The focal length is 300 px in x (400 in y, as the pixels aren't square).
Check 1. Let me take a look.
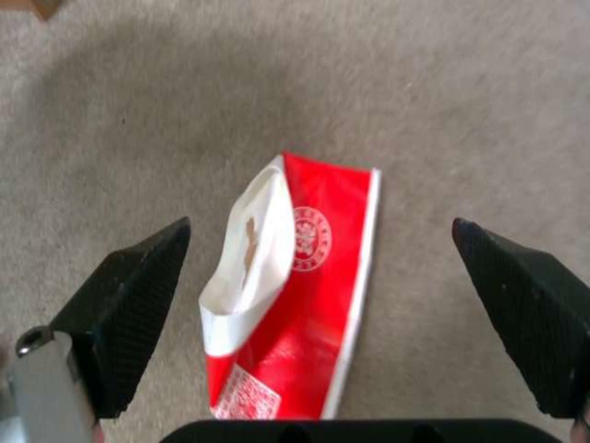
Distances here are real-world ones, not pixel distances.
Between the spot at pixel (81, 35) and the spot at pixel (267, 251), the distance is 35.3 centimeters.
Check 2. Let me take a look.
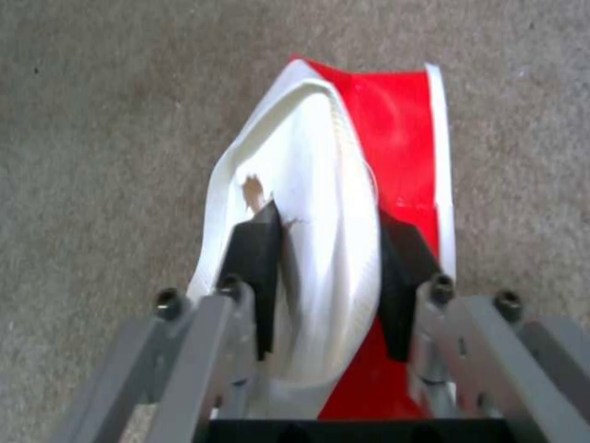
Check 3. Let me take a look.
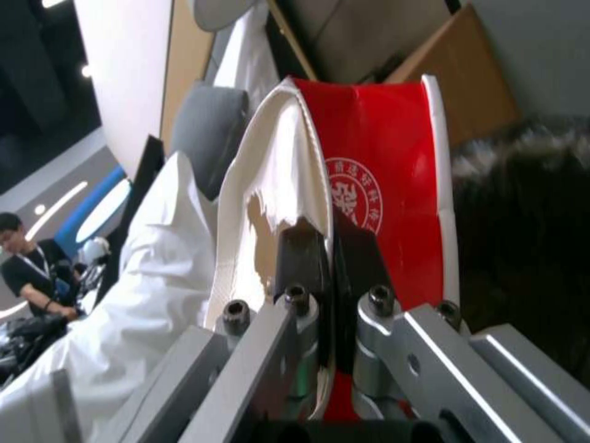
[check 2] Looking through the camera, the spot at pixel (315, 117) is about 12.4 centimeters away.
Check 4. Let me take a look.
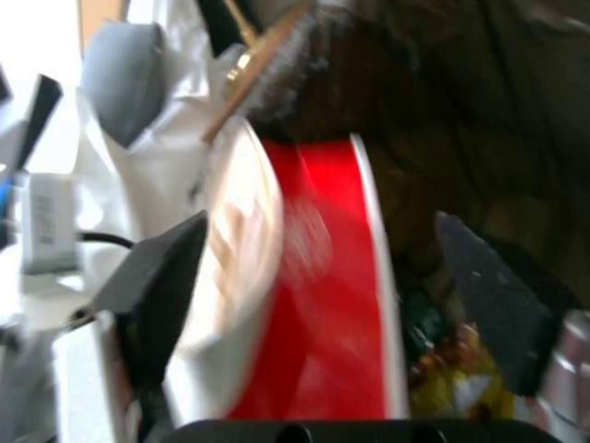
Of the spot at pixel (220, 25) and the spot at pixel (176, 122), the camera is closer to the spot at pixel (176, 122).
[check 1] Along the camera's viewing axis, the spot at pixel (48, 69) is 34.2 centimeters out.
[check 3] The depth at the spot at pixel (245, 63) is 81.1 centimeters.
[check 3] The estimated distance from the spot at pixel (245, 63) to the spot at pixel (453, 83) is 54.2 centimeters.
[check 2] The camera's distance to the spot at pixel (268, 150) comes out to 13.5 centimeters.
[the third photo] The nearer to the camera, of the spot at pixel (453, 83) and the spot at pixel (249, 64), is the spot at pixel (453, 83).
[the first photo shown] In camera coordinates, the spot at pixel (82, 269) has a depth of 23.1 centimeters.
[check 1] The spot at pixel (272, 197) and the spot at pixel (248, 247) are 2.8 centimeters apart.
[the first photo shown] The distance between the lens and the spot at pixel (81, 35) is 35.9 centimeters.
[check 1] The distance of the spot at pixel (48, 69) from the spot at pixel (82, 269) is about 22.9 centimeters.
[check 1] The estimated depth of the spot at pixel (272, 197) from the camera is 19.1 centimeters.
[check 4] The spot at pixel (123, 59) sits 61.5 centimeters from the camera.
